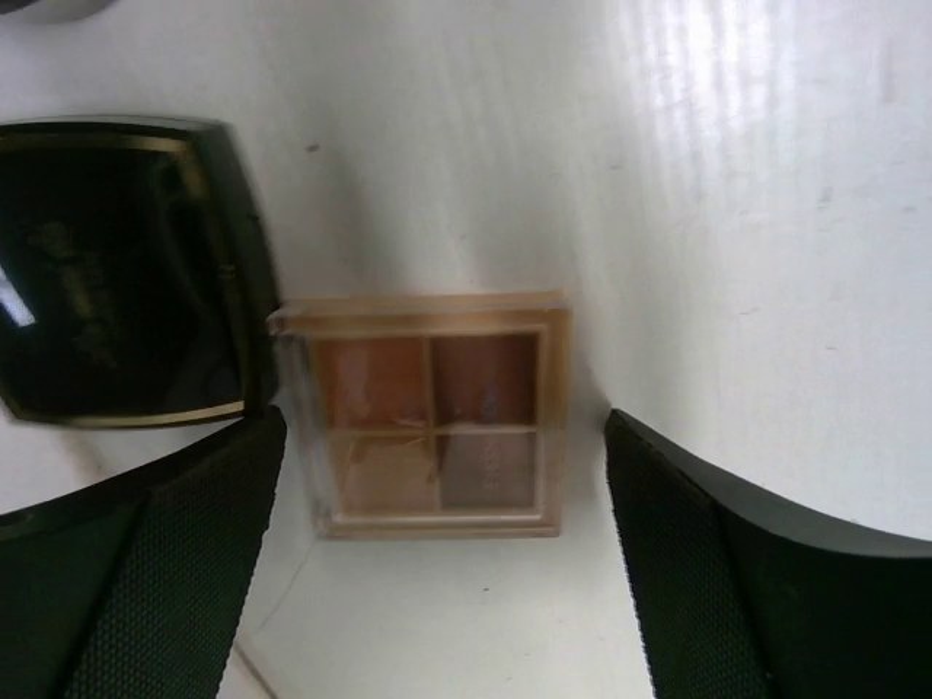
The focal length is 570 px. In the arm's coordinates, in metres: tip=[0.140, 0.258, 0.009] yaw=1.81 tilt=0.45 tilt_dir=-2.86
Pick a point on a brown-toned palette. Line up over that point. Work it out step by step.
Brown-toned palette: at (434, 396)
Spot straight below the gripper: (442, 421)
Gap right in the picture ≈ -0.002 m
Gap up in the picture ≈ 0.011 m
Picture right, in the arm's axes = (cos(yaw), sin(yaw)) = (cos(1.81), sin(1.81)) = (-0.237, 0.972)
Picture up, in the arm's axes = (-sin(yaw), cos(yaw)) = (-0.972, -0.237)
Move = gap right × picture right + gap up × picture up = -0.002 × (-0.237, 0.972) + 0.011 × (-0.972, -0.237) = (-0.010, -0.005) m
New position = tip + move = (0.140, 0.258) + (-0.010, -0.005) = (0.130, 0.253) m
Distance to move = √((-0.010)² + (-0.005)²) = 0.011 m
Already lined up (within 0.02 m)? 0.011 < 0.02, so yes
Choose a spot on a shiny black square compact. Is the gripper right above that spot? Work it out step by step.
Shiny black square compact: at (137, 277)
Spot straight below the gripper: (442, 421)
Gap right in the picture ≈ -0.061 m
Gap up in the picture ≈ 0.045 m
Picture right, in the arm's axes = (cos(yaw), sin(yaw)) = (cos(1.81), sin(1.81)) = (-0.237, 0.972)
Picture up, in the arm's axes = (-sin(yaw), cos(yaw)) = (-0.972, -0.237)
Move = gap right × picture right + gap up × picture up = -0.061 × (-0.237, 0.972) + 0.045 × (-0.972, -0.237) = (-0.029, -0.070) m
New position = tip + move = (0.140, 0.258) + (-0.029, -0.070) = (0.111, 0.188) m
Distance to move = √((-0.029)² + (-0.070)²) = 0.076 m
Lined up (within 0.02 m)? 0.076 ≥ 0.02, so no
